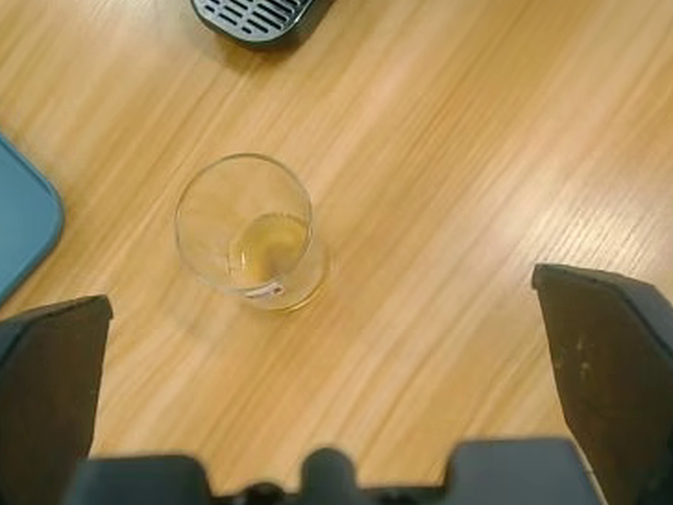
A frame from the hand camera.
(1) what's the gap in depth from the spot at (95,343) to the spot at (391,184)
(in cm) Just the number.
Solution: 25.1
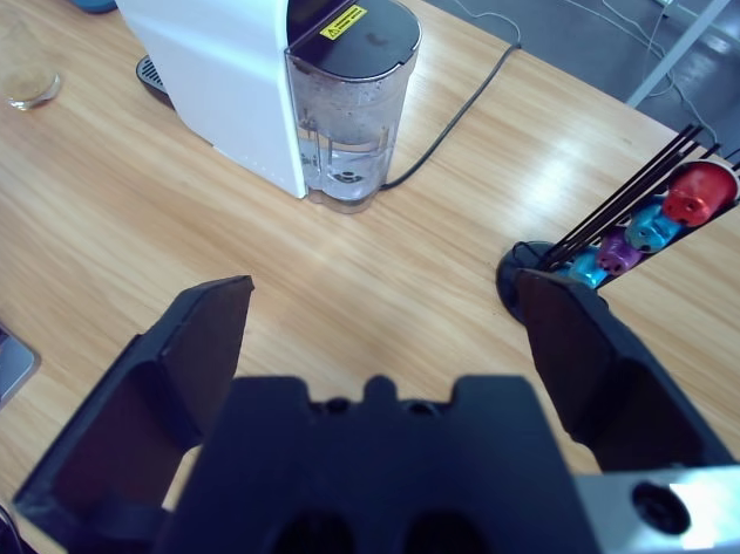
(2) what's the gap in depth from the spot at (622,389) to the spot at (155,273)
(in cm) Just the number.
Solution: 27.8
